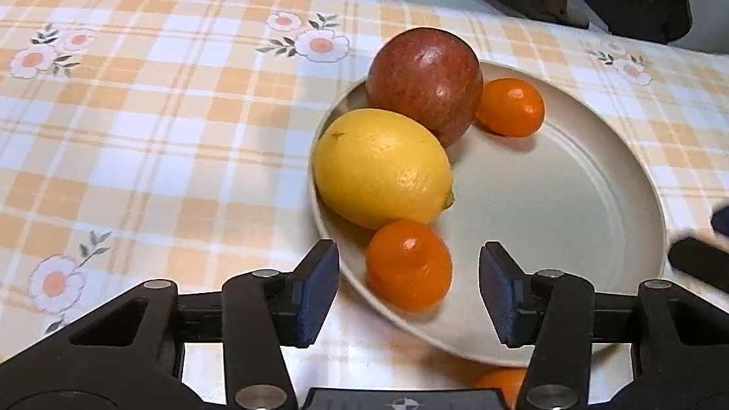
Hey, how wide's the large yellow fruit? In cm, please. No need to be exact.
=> 6
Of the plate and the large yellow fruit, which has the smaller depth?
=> large yellow fruit
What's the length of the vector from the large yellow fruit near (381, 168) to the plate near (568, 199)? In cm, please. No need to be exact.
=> 13
